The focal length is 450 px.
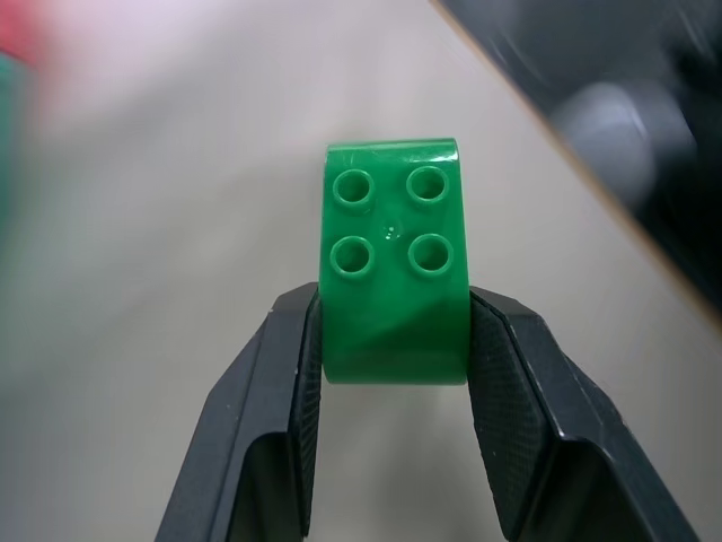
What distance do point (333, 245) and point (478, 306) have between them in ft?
0.101

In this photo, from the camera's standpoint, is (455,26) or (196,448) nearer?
(196,448)

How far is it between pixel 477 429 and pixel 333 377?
0.097 ft

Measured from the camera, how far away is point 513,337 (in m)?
0.069

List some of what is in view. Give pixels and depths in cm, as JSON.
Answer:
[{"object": "block", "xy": [394, 261], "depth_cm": 8.8}]

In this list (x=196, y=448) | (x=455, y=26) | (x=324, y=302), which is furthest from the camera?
(x=455, y=26)

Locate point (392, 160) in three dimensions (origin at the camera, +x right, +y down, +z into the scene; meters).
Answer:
(0.007, -0.024, 0.094)

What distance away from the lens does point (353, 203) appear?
9.0 centimetres

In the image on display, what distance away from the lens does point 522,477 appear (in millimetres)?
63

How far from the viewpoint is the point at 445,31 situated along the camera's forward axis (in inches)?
8.27

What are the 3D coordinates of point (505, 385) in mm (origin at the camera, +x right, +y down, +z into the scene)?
(22, 17, 68)

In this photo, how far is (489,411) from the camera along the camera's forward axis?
0.246 ft

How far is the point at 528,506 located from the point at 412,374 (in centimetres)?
3.2

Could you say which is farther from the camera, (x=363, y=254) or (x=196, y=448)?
(x=363, y=254)

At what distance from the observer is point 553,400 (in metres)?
0.060

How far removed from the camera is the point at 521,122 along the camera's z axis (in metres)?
0.168

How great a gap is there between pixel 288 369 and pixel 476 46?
192mm

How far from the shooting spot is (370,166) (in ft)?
0.308
